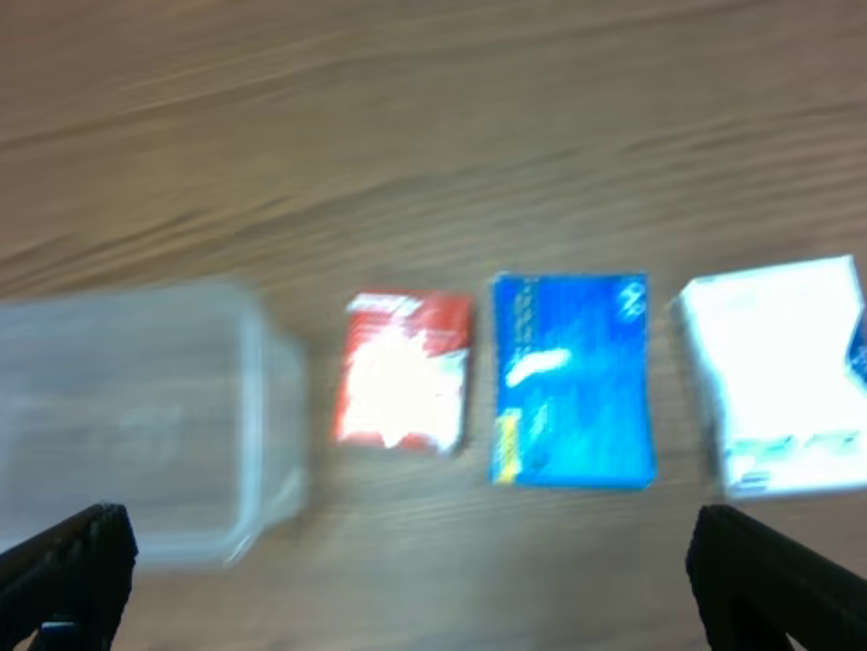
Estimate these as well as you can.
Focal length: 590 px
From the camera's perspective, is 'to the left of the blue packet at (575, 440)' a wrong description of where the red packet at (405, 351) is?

no

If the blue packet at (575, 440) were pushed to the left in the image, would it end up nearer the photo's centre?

yes

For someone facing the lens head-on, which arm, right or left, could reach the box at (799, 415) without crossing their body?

left

